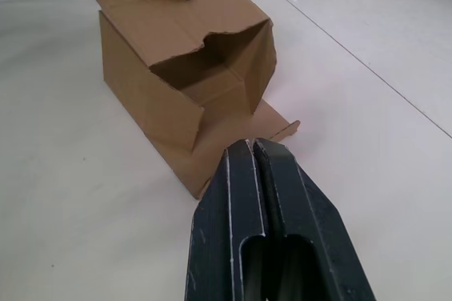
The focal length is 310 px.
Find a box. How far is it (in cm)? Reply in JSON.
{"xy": [157, 31], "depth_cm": 21.5}
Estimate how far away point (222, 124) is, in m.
0.261
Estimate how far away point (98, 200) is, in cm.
21.2
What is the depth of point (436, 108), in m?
0.308
